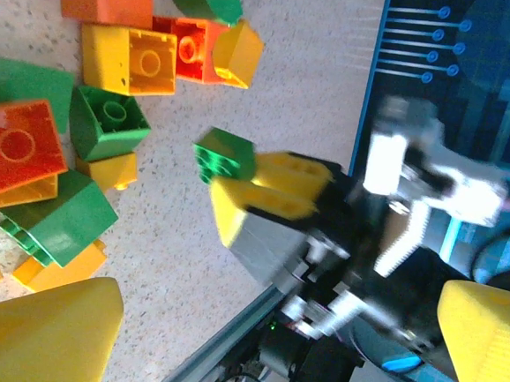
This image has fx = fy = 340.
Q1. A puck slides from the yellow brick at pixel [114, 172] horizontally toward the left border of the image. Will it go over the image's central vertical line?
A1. No.

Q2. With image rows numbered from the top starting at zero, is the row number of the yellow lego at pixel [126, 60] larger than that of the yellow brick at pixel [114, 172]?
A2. No.

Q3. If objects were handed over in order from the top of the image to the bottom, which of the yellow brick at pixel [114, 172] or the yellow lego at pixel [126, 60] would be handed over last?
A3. The yellow brick.

